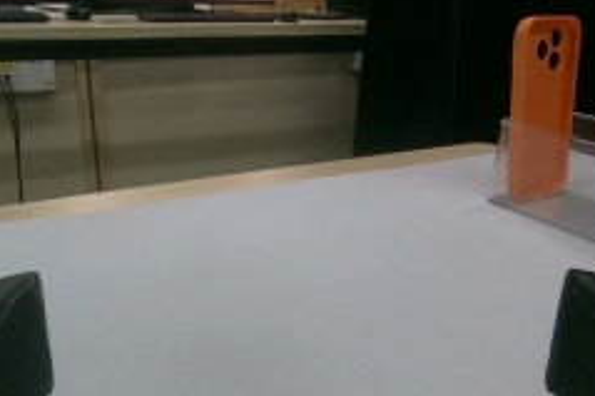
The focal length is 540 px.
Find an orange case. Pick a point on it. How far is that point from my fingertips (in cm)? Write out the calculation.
Where the fingertips would meet: pixel (293, 290), depth ≈ 11.2 cm
Orange case: pixel (546, 51), depth ≈ 45.2 cm
Ahead = object depth - fingertip depth = 45.2 - 11.2 = 34.0 cm
Right of the fingertips ≈ 24.6 cm
Down from the fingertips ≈ -18.1 cm
Straight-line distance = √(ahead² + right² + down²) = √(34.0² + 24.6² + (-18.1)²) = 45.7 cm
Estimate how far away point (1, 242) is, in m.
0.380
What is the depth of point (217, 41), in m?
1.431
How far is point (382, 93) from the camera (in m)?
1.468
